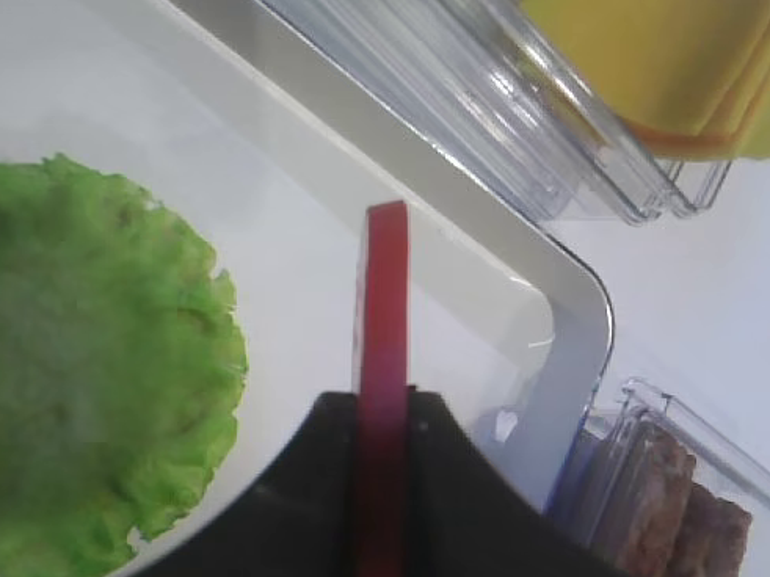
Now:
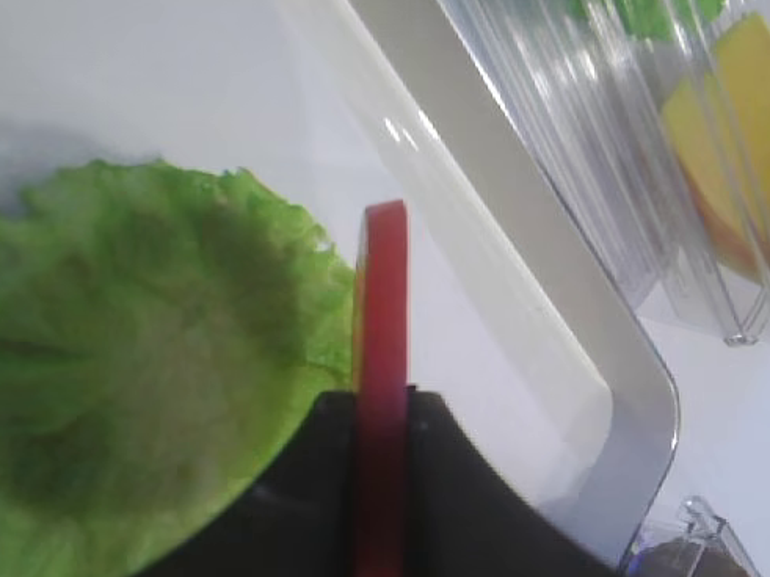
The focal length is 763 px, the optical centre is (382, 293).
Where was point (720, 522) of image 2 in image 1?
[667, 398]
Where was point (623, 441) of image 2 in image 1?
[565, 344]
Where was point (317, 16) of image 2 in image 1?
[138, 17]
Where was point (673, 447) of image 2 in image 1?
[609, 345]
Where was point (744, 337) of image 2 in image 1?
[642, 214]
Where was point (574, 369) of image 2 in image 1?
[498, 284]
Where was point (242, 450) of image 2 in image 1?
[116, 388]
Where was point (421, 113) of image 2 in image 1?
[264, 79]
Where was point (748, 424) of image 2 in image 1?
[741, 313]
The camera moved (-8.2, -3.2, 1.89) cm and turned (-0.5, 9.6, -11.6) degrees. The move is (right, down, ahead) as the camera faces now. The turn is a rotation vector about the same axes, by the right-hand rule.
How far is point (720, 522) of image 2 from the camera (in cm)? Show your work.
In image 1: (667, 398)
Lens distortion: small
Corrected for the turn = (667, 398) rotated by (0.5, -9.6, 11.6) degrees = (505, 427)
Disparity in x = 505 - 720 = -215 px
Pixels from centre = 505 - 382 = 123 px
Depth = (focal length × move right - pixels from centre × move ahead) / disparity = (763 × (-8.2) - 123 × 1.89) / (-215) = (-6256.6 - 232.47) / (-215) = -6489.07 / (-215) = 30.2 cm
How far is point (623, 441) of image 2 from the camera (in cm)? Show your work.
In image 1: (565, 344)
Lens distortion: small
Corrected for the turn = (565, 344) rotated by (0.5, -9.6, 11.6) degrees = (422, 358)
Disparity in x = 422 - 623 = -201 px
Pixels from centre = 422 - 382 = 40 px
Depth = (focal length × move right - pixels from centre × move ahead) / disparity = (763 × (-8.2) - 40 × 1.89) / (-201) = (-6256.6 - 75.6) / (-201) = -6332.2 / (-201) = 31.5 cm
